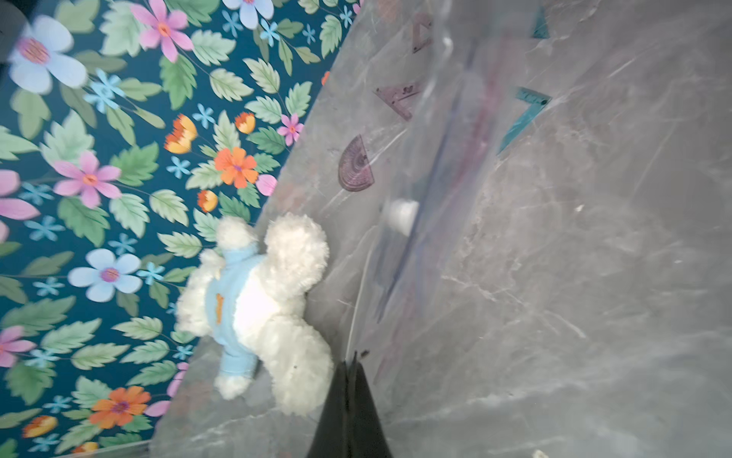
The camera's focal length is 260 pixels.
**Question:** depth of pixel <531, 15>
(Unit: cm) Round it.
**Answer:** ~30 centimeters

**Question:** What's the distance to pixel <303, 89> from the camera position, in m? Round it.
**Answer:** ~0.54 meters

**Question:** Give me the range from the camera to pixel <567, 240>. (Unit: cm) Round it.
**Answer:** ~21 centimeters

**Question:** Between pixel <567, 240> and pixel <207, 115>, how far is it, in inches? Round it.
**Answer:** ~21 inches

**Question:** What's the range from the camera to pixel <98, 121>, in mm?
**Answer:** ~369 millimeters

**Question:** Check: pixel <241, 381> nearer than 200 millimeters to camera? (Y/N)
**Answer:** N

